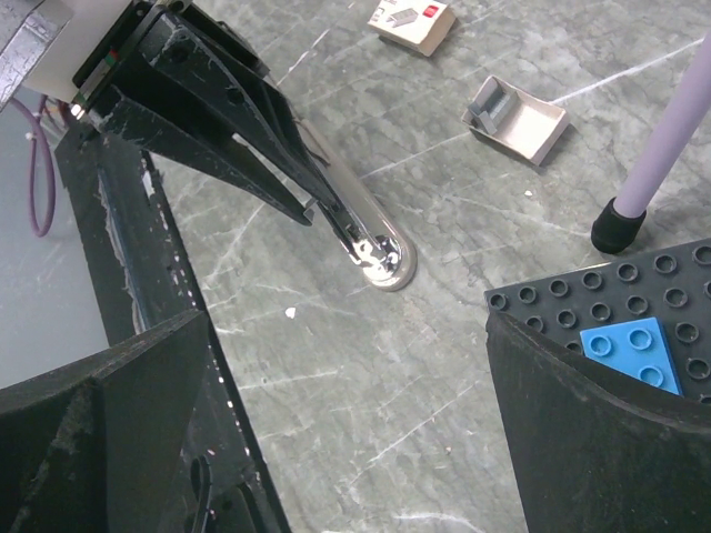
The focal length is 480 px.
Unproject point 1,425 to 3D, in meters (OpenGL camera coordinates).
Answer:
(-0.049, -0.022, -0.067)

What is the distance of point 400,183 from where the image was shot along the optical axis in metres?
0.32

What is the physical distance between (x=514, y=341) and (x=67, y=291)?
1.736ft

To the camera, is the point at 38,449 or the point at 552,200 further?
the point at 552,200

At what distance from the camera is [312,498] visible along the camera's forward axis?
1.045 ft

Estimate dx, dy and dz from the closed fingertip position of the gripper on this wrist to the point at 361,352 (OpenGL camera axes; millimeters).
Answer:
(8, -38, -166)

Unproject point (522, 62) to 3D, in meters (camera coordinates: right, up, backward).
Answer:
(0.101, 0.122, -0.286)

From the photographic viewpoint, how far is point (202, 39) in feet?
0.71

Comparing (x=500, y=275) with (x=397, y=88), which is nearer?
(x=500, y=275)

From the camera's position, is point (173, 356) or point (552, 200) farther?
point (552, 200)

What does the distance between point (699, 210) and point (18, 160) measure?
0.74 metres

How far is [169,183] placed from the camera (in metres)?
0.46

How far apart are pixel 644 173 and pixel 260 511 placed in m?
0.32

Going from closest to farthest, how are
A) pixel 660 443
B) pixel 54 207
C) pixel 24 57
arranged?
1. pixel 660 443
2. pixel 24 57
3. pixel 54 207

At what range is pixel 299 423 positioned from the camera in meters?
0.33

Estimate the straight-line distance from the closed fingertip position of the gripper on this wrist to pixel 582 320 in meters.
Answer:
0.15

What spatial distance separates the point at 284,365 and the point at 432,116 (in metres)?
0.20

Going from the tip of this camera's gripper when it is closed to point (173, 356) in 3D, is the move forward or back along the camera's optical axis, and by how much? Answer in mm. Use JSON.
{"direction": "back", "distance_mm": 24}

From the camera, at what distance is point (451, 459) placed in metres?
0.27

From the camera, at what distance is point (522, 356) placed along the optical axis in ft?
0.38

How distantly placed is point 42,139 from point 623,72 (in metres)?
0.63

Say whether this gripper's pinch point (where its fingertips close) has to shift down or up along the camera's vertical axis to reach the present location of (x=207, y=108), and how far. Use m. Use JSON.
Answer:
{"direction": "up", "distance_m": 0.101}

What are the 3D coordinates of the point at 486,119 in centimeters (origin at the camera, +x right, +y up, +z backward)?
(7.6, 8.5, -27.8)

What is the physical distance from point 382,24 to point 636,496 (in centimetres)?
32.5

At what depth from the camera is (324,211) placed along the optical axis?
292 millimetres

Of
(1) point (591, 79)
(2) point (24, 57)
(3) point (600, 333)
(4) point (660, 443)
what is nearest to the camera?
(4) point (660, 443)

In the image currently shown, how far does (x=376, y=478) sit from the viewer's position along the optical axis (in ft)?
0.97
